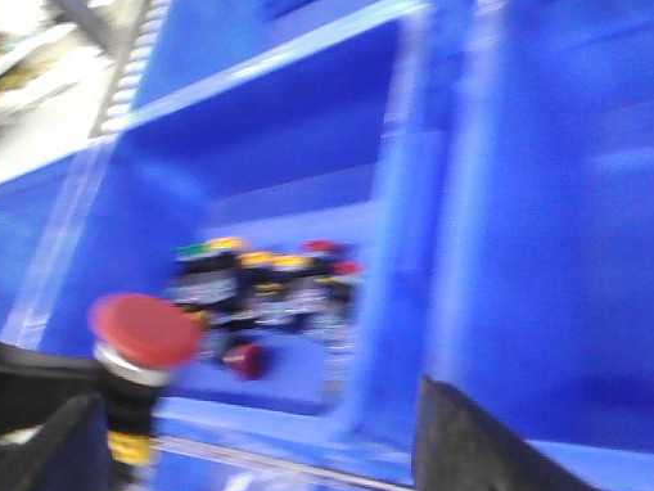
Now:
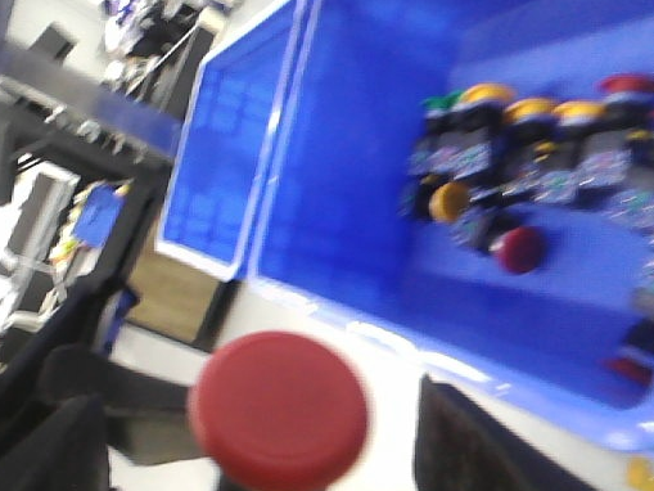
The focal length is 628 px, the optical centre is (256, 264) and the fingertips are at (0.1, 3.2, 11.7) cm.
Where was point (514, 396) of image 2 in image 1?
[249, 427]
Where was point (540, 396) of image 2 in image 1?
[266, 424]
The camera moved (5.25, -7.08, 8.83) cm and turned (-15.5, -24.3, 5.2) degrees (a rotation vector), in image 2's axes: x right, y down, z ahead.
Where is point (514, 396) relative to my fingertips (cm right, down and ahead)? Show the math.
Match in image 1: (249, 427)
Lens distortion: small
Corrected for the turn = (249, 427) rotated by (15.5, 24.3, -5.2) degrees = (536, 245)
Disparity in y = 245 - 396 = -151 px
Pixels from centre = 245 - 264 = -19 px
Depth = (focal length * move down - pixels from centre * move ahead) / disparity = (628 * (-7.08) - (-19) * 8.83) / (-151) = (-4446.24 - (-167.77)) / (-151) = -4278.47 / (-151) = 28.3 cm
Right of the camera = (x - centre x) * depth / focal length = (514 - 256) * 28.3 / 628 = 11.6 cm
Down from the camera = (y - centre y) * depth / focal length = (396 - 264) * 28.3 / 628 = 5.9 cm
Offset = (right, down, depth) - fingertips = (11.6, 5.9, 28.3) - (0.1, 3.2, 11.7) = (11.5, 2.7, 16.6) cm
Between the fingers? no
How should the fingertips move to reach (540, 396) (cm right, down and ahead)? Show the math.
Match in image 1: (266, 424)
Lens distortion: small
Corrected for the turn = (266, 424) rotated by (15.5, 24.3, -5.2) degrees = (556, 241)
Disparity in y = 241 - 396 = -155 px
Pixels from centre = 241 - 264 = -23 px
Depth = (focal length * move down - pixels from centre * move ahead) / disparity = (628 * (-7.08) - (-23) * 8.83) / (-155) = (-4446.24 - (-203.09)) / (-155) = -4243.15 / (-155) = 27.4 cm
Right of the camera = (x - centre x) * depth / focal length = (540 - 256) * 27.4 / 628 = 12.4 cm
Down from the camera = (y - centre y) * depth / focal length = (396 - 264) * 27.4 / 628 = 5.8 cm
Offset = (right, down, depth) - fingertips = (12.4, 5.8, 27.4) - (0.1, 3.2, 11.7) = (12.3, 2.6, 15.7) cm
Between the fingers? no
